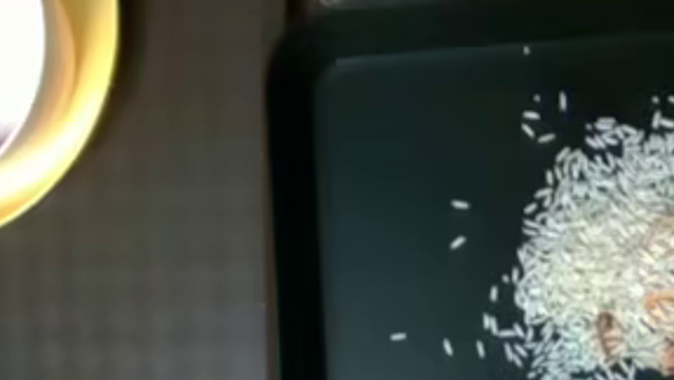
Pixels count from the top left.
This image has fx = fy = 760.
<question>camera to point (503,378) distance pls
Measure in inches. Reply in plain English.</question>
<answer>Point (503,378) is at a depth of 11.9 inches.</answer>
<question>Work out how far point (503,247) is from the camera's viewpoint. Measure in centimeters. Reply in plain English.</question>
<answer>The estimated depth of point (503,247) from the camera is 30.4 centimeters.</answer>
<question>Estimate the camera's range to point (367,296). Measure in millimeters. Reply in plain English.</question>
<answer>The estimated depth of point (367,296) from the camera is 313 millimeters.</answer>
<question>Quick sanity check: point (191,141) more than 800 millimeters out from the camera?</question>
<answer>no</answer>
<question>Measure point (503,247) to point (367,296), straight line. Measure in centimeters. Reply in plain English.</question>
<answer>From point (503,247) to point (367,296) it is 5.8 centimeters.</answer>
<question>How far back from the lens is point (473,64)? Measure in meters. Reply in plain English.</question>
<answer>Point (473,64) sits 0.310 meters from the camera.</answer>
